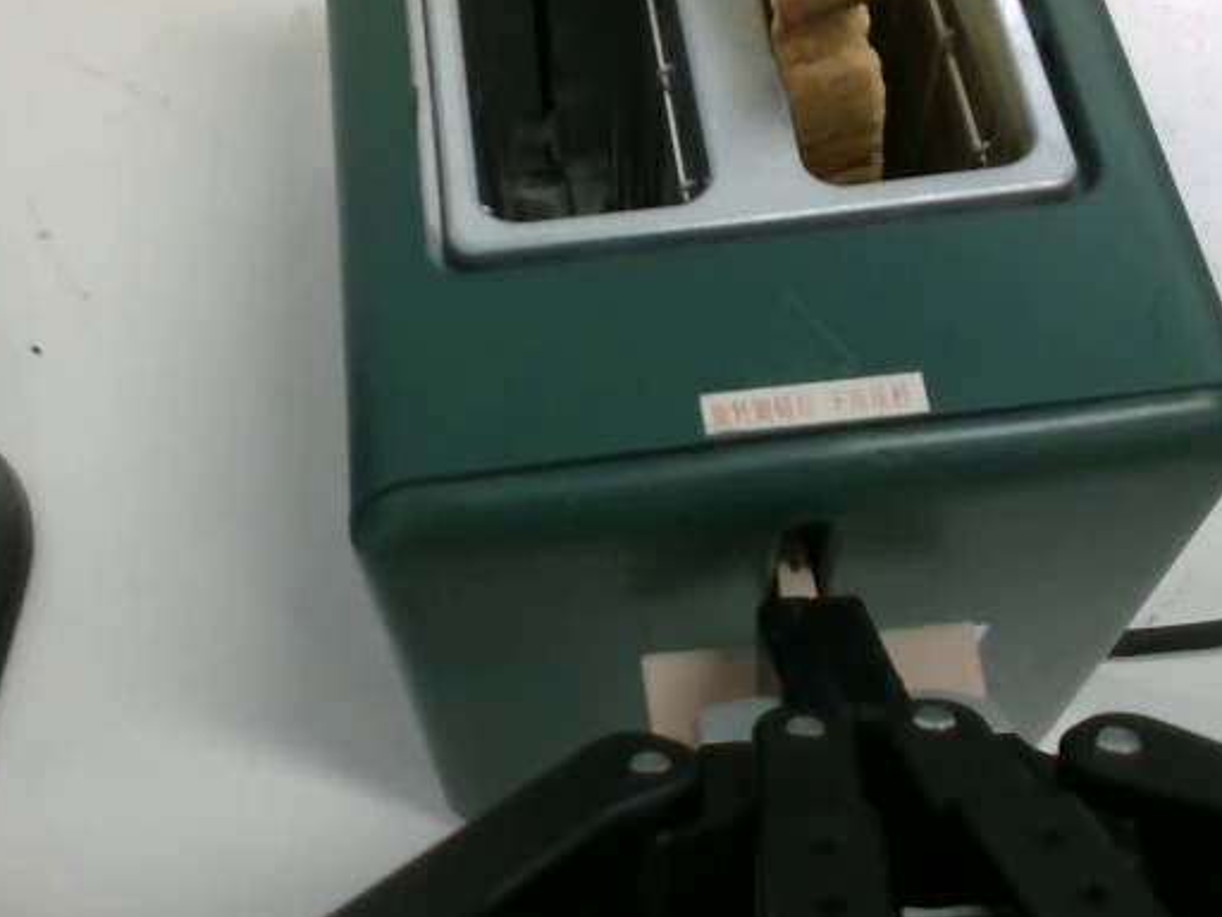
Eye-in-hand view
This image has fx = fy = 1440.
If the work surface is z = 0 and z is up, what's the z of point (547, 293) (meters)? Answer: roughly 0.160m
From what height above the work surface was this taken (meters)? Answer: roughly 0.326m
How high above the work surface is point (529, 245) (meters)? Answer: roughly 0.160m
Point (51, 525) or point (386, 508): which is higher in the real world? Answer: point (386, 508)
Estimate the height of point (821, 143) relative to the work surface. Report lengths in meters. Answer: roughly 0.152m
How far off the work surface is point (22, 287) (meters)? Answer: roughly 0.000m
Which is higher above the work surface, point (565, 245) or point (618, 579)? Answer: point (565, 245)
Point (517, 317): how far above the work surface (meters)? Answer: roughly 0.159m
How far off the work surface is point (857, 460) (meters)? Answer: roughly 0.157m
